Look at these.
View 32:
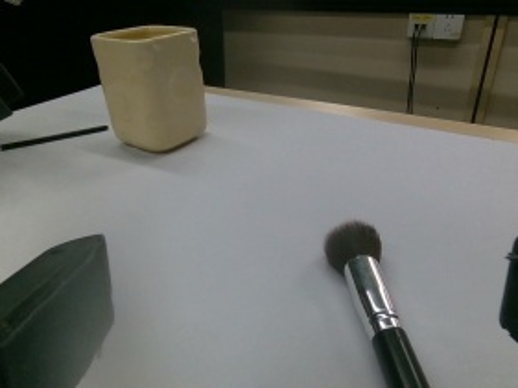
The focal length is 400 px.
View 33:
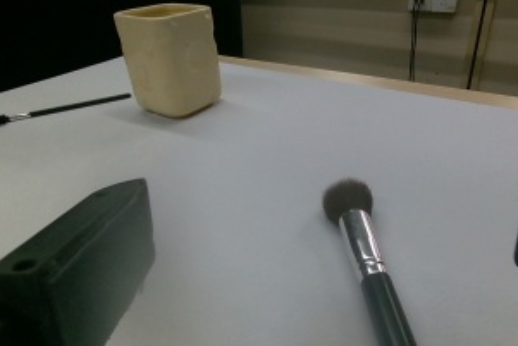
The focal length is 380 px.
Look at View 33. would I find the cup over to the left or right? left
